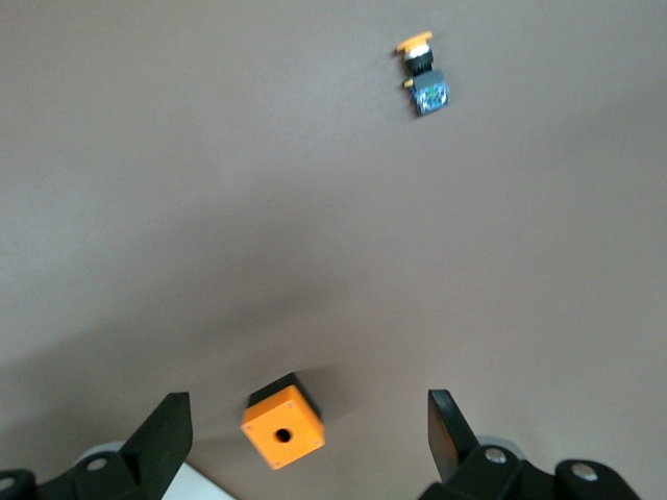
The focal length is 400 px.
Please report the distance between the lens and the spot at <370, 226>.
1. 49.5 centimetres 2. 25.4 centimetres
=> 1. 49.5 centimetres
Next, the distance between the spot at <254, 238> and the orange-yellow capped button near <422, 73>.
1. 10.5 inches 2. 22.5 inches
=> 1. 10.5 inches
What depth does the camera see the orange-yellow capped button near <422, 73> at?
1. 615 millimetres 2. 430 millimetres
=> 2. 430 millimetres
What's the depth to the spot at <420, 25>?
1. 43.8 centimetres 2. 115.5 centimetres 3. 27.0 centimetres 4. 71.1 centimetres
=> 1. 43.8 centimetres
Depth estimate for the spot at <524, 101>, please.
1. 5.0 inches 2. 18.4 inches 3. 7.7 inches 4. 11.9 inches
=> 2. 18.4 inches
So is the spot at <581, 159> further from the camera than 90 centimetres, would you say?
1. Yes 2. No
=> 2. No
